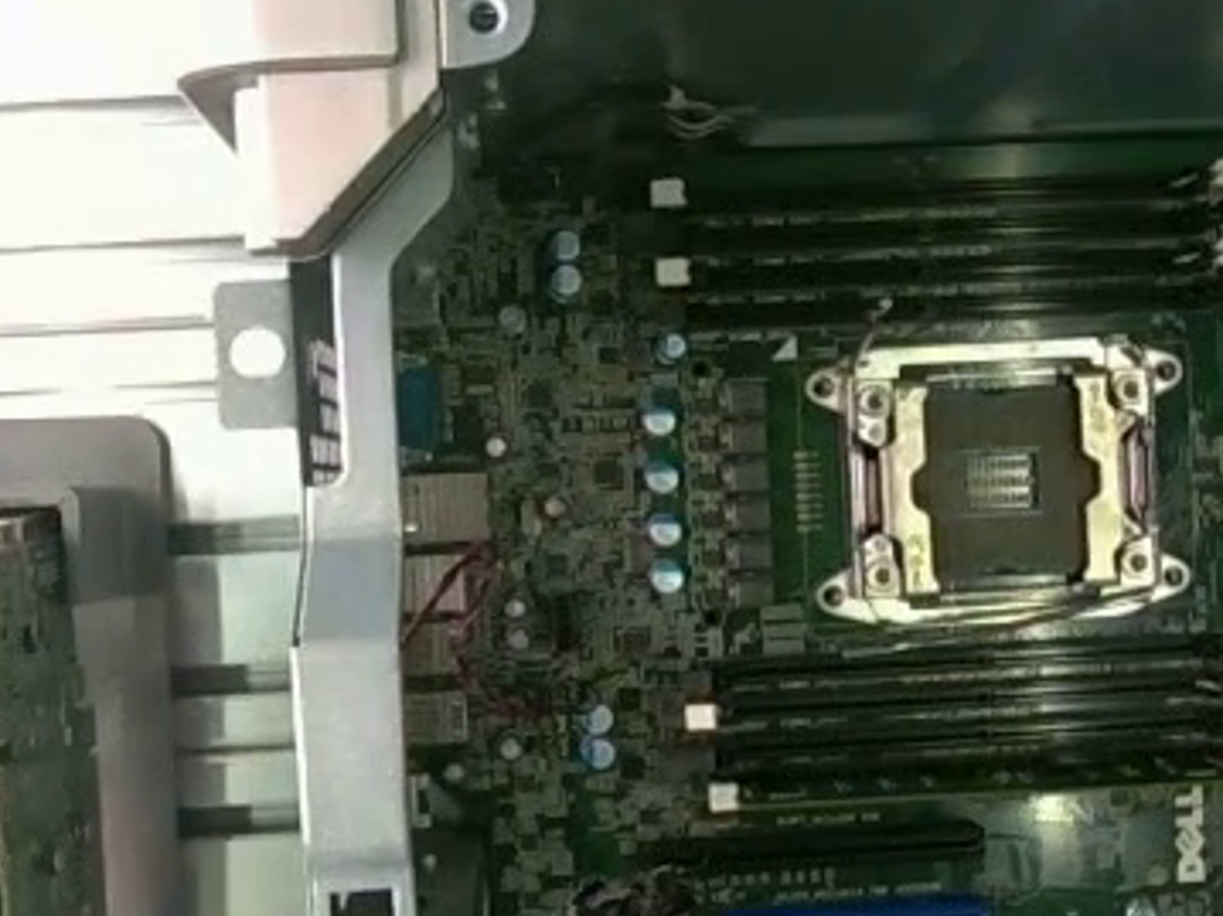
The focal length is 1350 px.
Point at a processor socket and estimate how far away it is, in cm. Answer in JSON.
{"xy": [999, 458], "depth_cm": 35.8}
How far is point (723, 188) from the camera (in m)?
0.350
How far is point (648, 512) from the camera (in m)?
0.358
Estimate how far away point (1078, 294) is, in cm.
35.8
